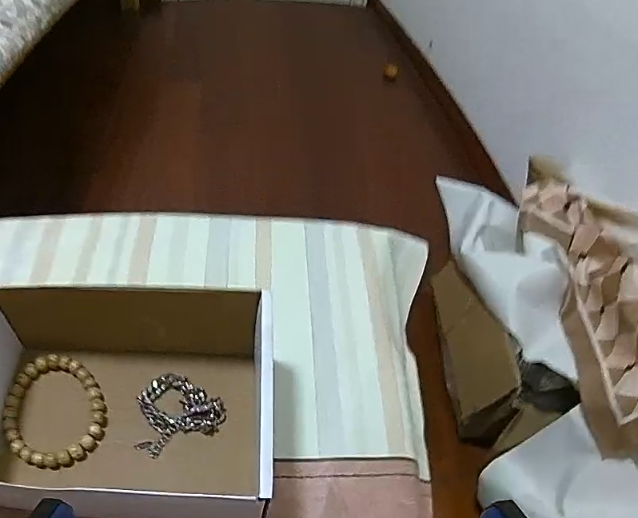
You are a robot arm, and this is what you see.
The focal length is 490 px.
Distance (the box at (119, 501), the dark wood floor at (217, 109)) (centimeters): 126.4
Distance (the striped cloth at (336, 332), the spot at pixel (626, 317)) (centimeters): 49.4
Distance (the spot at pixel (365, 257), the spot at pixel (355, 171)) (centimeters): 84.3
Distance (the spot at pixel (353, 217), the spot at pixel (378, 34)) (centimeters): 116.7
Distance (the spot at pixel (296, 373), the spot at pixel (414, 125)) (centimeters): 123.1
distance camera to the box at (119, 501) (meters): 0.197
